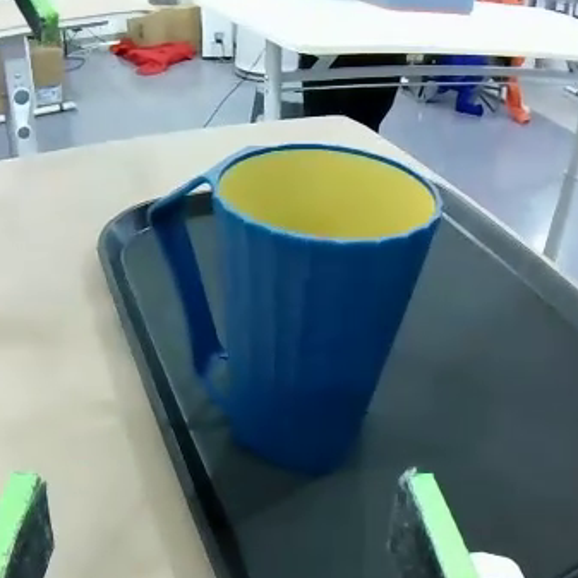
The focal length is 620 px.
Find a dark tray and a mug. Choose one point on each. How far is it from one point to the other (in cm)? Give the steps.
Dark tray: at (568, 451), depth ≈ 26.0 cm
Mug: at (337, 283), depth ≈ 19.1 cm
Difference across the image ≈ 15.1 cm
Depth difference = 26.0 − 19.1 = 6.9 cm
Distance = √(difference across the image² + depth difference²) = √(15.1² + 6.9²) = 16.6 cm
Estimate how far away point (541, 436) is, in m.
0.269
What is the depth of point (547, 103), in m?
3.521
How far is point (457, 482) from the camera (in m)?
0.251
